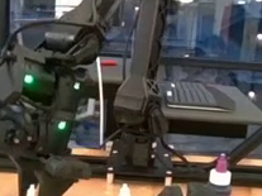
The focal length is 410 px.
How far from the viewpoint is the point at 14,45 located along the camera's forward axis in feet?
1.85

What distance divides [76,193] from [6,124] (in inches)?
7.78

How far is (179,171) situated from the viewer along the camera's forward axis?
30.00 inches

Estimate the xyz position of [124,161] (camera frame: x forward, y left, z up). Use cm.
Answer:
(77.0, 1.1, -12.1)

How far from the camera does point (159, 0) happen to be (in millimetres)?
719

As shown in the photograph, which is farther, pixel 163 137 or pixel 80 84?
pixel 163 137

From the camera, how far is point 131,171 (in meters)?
0.75

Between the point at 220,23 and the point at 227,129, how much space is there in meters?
2.28

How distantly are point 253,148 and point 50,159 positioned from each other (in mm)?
389

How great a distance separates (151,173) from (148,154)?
0.04 meters

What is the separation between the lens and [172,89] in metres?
1.38

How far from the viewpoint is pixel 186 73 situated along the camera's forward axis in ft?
10.97

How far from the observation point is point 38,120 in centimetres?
55.2

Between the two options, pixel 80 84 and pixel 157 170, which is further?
pixel 157 170

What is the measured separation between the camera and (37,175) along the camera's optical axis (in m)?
0.57

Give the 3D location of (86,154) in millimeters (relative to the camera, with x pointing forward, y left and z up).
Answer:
(858, 92, -121)

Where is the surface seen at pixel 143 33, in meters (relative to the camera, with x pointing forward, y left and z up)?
(0.724, -0.023, 0.111)

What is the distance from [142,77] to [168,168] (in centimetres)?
17.9

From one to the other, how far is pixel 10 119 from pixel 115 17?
0.22 metres

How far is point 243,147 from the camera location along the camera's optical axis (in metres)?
0.75
